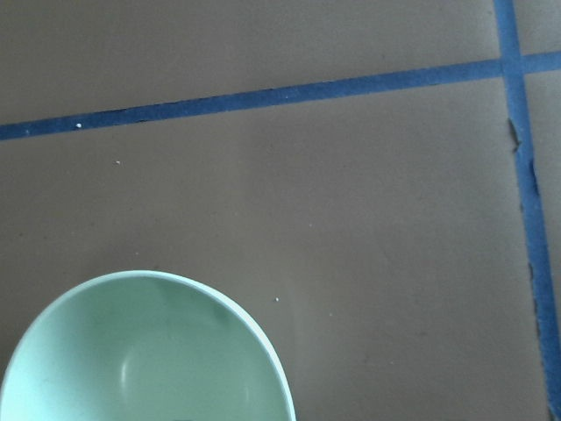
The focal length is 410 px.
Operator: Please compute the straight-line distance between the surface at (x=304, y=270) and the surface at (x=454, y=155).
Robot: The estimated distance from the surface at (x=454, y=155) to the surface at (x=304, y=270) is 103 mm.
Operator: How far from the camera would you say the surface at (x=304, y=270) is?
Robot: From the viewpoint of this photo, the surface at (x=304, y=270) is 226 mm away.
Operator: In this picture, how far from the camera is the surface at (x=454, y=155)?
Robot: The range from the camera to the surface at (x=454, y=155) is 219 mm.
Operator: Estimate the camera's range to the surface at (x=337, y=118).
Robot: Measured from the camera, the surface at (x=337, y=118) is 229 mm away.
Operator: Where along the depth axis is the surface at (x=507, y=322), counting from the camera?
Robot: The z-distance from the camera to the surface at (x=507, y=322) is 210 mm.
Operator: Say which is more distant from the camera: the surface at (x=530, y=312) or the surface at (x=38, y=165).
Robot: Of the surface at (x=530, y=312) and the surface at (x=38, y=165), the more remote from the camera is the surface at (x=38, y=165).
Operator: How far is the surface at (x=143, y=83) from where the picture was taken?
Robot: The surface at (x=143, y=83) is at a depth of 246 mm.
